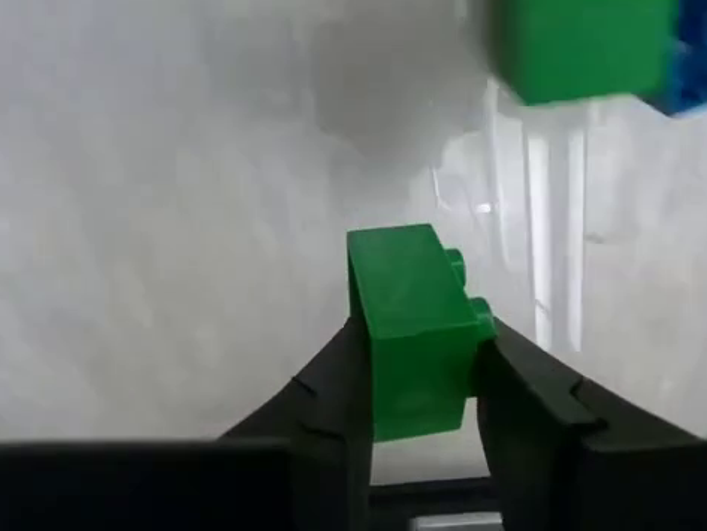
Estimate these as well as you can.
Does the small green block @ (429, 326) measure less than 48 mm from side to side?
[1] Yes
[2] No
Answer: [1]
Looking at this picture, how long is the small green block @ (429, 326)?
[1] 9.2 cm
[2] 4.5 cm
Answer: [2]
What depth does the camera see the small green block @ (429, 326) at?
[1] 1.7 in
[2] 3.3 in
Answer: [2]
